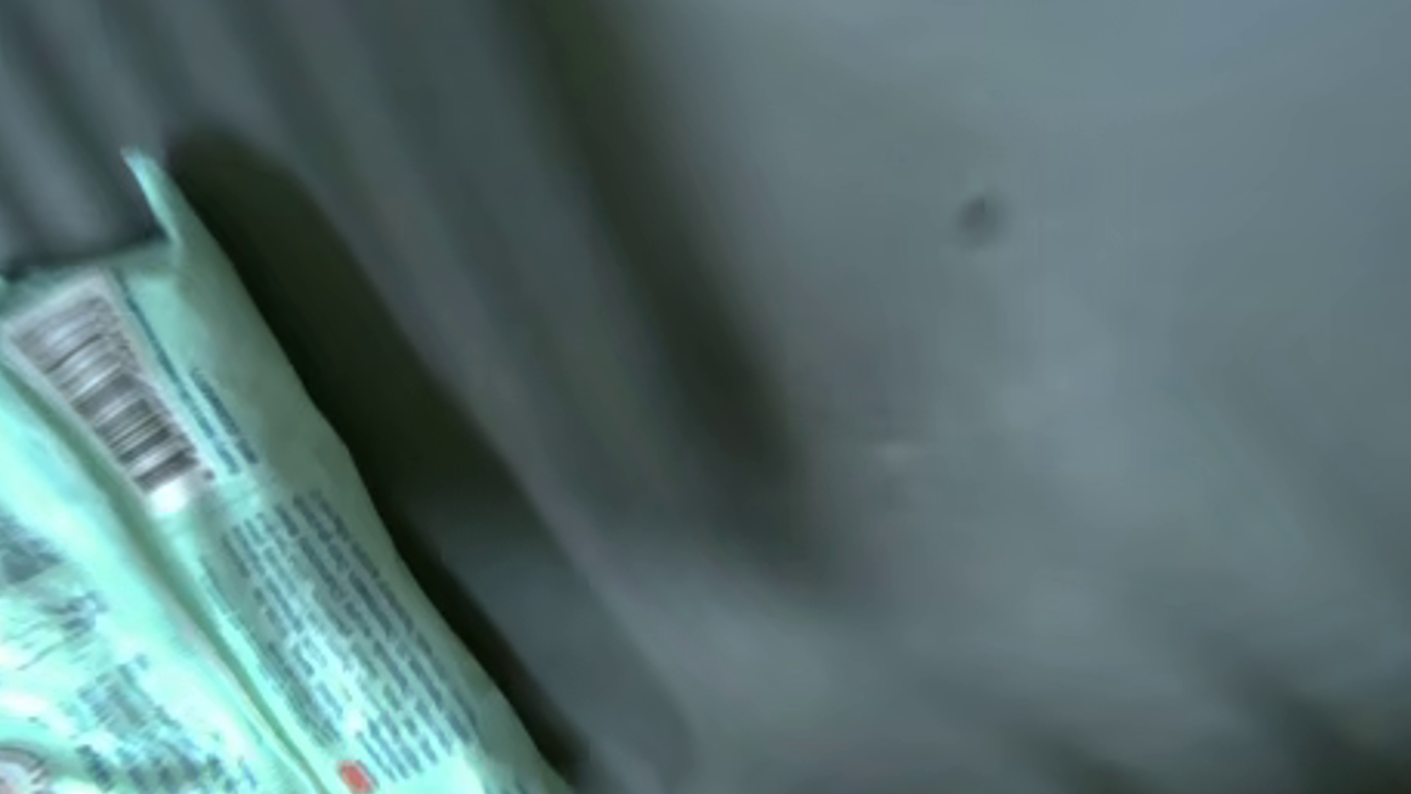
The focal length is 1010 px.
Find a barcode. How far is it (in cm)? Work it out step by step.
Pixel: (69, 341)
Edges: (46, 305), (197, 477)
Span in the image = sqrt((197 - 46)^2 + (477 - 305)^2) = 229 px
Actual span: about 2.7 cm
Depth = focal length * actual span / span in the image = 1010 * 2.7 / 229 = 11.9 cm
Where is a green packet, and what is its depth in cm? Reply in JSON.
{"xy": [112, 597], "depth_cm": 13.3}
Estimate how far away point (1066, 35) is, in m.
0.14
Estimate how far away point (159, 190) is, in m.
0.13
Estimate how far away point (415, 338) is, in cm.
14.5
